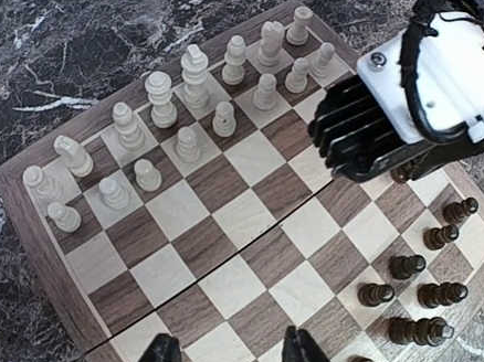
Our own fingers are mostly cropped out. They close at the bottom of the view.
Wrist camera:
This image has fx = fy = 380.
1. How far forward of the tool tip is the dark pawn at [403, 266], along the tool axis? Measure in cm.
The dark pawn at [403, 266] is 9.9 centimeters ahead.
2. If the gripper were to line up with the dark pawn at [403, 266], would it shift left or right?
Easy: right.
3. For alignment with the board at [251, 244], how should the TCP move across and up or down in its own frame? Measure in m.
The in-plane displacement from the gripper axis to the board at [251, 244] amounts to 0.014 meters right and 0.059 meters down.
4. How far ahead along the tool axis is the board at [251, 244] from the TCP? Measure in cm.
12.0 centimeters along the approach axis.
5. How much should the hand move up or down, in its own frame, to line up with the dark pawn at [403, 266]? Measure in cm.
In the gripper's own frame, the vertical correction needed to align with the dark pawn at [403, 266] is 6.5 centimeters down.
